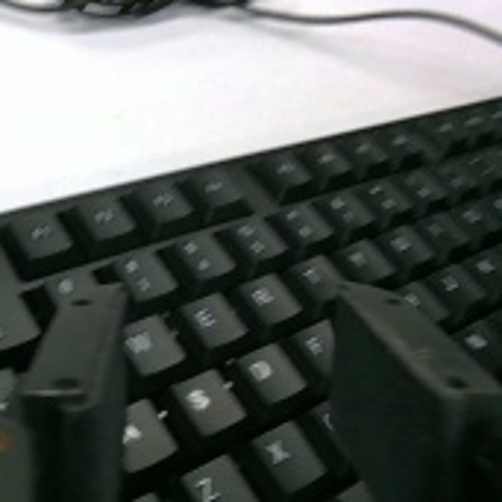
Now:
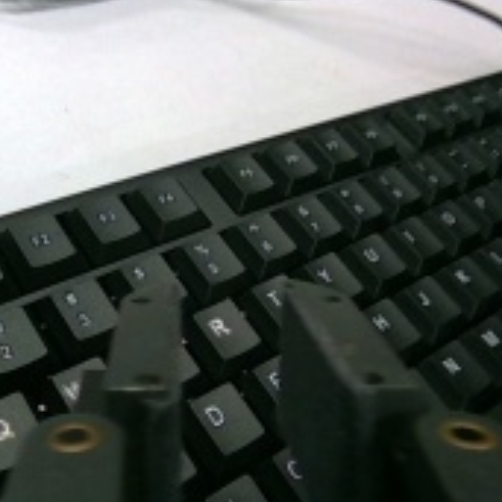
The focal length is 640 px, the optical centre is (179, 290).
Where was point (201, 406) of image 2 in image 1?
[245, 363]
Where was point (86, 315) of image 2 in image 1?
[145, 281]
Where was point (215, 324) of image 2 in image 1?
[257, 295]
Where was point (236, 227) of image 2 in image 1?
[276, 215]
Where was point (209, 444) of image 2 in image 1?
[254, 395]
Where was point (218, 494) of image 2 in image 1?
[263, 437]
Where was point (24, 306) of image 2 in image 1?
[91, 271]
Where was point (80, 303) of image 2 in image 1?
[139, 271]
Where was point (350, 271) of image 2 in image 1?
[382, 256]
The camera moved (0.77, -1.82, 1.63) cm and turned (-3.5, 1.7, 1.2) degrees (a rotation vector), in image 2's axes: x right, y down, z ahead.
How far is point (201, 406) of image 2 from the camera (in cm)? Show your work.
Same point in image 1: (245, 363)
Lens distortion: small
Corrected for the turn = (245, 363) rotated by (3.5, -1.7, -1.2) degrees = (227, 322)
Parallax in y = 322 - 406 = -84 px
Pixels from centre = 322 - 290 = 32 px
Depth = (focal length * move down - pixels from centre * move ahead) / parallax = (640 * (-1.82) - 32 * 1.63) / (-84) = (-1164.8 - 52.16) / (-84) = -1216.96 / (-84) = 14.5 cm
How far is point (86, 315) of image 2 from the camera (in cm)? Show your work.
Same point in image 1: (145, 281)
Lens distortion: small
Corrected for the turn = (145, 281) rotated by (3.5, -1.7, -1.2) degrees = (125, 243)
Parallax in y = 243 - 315 = -72 px
Pixels from centre = 243 - 290 = -47 px
Depth = (focal length * move down - pixels from centre * move ahead) / parallax = (640 * (-1.82) - (-47) * 1.63) / (-72) = (-1164.8 - (-76.61)) / (-72) = -1088.19 / (-72) = 15.1 cm
